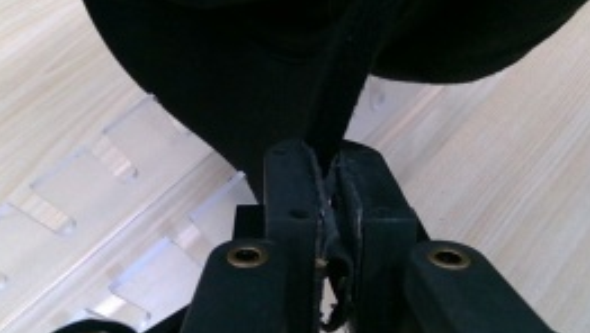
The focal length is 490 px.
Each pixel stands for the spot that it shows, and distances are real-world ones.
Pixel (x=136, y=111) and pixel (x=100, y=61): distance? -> 140 mm.
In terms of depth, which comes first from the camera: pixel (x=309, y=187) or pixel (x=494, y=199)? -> Pixel (x=309, y=187).
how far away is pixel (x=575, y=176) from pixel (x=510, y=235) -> 51 mm.
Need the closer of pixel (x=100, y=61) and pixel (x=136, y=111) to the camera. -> Pixel (x=136, y=111).
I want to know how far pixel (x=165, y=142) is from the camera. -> 247 mm.
